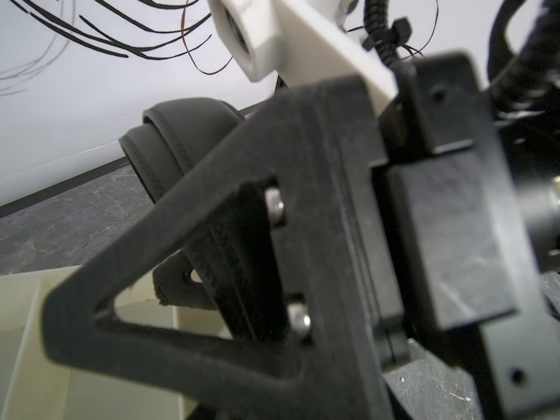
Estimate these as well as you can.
**How far apart are point (x=62, y=34) and point (x=423, y=34) in real space, point to point?**
approx. 0.504 m

**How far apart are point (x=39, y=98) and point (x=130, y=46) in real space, point to point?**
approx. 0.108 m

**How far apart are point (x=173, y=45) and point (x=44, y=92) in real space, point to point?**
approx. 0.156 m

**Need the closer of point (x=62, y=34) and point (x=130, y=46) to the camera.**
point (x=62, y=34)

**Is point (x=423, y=34) further back in the scene than point (x=173, y=45)? (Y/N)**
Y

**What's the camera depth reading for point (x=44, y=92)?**
approx. 0.258 m

**Point (x=452, y=21) — depth?**
approx. 0.370 m

**How far does the camera sit from point (x=39, y=98)?**
approx. 0.257 m

